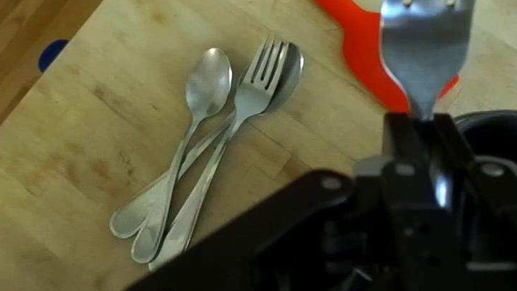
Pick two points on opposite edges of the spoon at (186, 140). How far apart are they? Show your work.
Real span ≈ 16.7 cm
Edges: (140, 263), (222, 50)
Span in the image = √((222 − 140)² + (263 − 50)²) = 228 px
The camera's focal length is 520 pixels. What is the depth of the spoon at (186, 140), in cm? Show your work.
Depth = focal length × real span ÷ span in the image = 520 × 16.7 ÷ 228 = 38.1 cm
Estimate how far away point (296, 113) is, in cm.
40.2
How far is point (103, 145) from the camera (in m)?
0.408
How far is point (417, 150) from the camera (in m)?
0.140
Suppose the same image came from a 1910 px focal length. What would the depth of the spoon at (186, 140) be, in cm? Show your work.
Depth = focal length × real span ÷ span in the image = 1910 × 16.7 ÷ 228 = 139.9 cm
